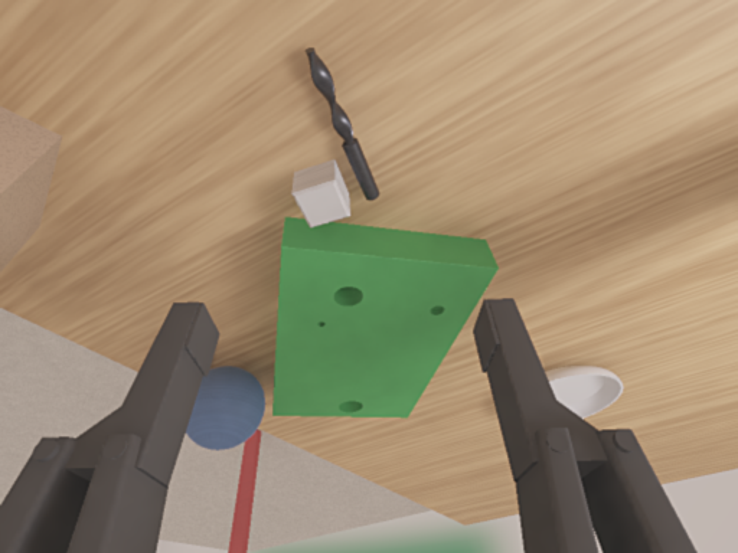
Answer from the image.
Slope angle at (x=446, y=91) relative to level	0 degrees
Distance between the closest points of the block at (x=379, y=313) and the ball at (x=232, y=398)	0.6 centimetres
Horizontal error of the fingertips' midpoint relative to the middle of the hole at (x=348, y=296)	8.7 centimetres
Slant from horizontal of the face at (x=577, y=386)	0 degrees
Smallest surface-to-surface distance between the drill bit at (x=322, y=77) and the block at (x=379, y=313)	2.2 centimetres
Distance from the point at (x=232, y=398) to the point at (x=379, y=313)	13.8 centimetres
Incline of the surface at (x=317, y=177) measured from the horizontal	89 degrees
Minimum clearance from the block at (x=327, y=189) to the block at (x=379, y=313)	1.1 centimetres
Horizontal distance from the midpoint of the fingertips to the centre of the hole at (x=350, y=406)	23.9 centimetres
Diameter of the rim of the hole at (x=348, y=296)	1.9 centimetres
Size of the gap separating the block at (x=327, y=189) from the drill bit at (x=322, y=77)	0.7 centimetres
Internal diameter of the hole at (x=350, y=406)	2.3 centimetres
